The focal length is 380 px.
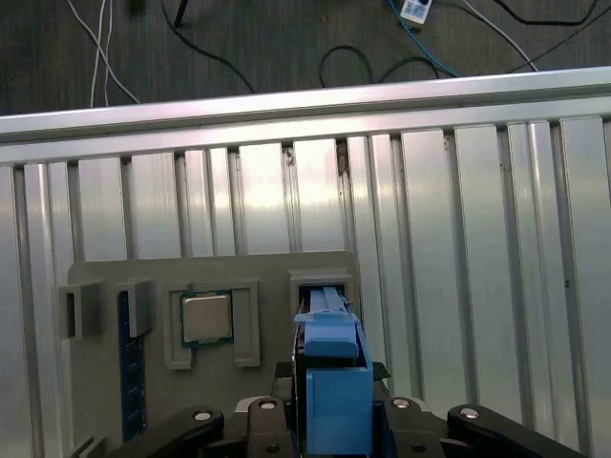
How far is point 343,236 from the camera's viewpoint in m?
0.279

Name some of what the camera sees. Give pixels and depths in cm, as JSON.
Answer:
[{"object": "chip", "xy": [207, 318], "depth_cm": 25.8}, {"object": "memory stick", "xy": [129, 366], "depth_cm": 24.6}, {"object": "grey tray", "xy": [274, 320], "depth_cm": 26.5}]

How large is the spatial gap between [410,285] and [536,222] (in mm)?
106

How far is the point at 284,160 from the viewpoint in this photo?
28.5cm

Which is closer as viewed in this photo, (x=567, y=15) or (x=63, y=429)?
(x=63, y=429)

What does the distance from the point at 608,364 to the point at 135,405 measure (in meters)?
0.340

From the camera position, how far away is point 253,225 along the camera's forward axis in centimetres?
27.9

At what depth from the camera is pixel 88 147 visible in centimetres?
27.9

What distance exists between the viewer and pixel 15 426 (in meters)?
0.274

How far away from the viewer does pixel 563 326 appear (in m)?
0.279

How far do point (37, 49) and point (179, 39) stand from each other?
43.2 cm

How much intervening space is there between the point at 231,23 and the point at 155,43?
0.782 ft

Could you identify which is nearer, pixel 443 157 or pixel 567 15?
pixel 443 157

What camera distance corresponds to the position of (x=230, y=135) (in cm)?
28.0

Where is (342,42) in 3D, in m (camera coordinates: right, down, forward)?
(0.118, -0.574, 1.132)

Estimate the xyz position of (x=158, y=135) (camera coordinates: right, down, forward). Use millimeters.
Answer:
(-107, -72, 280)

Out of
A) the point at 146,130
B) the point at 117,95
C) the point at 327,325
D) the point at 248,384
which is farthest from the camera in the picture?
the point at 117,95

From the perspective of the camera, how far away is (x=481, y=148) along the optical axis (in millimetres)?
282
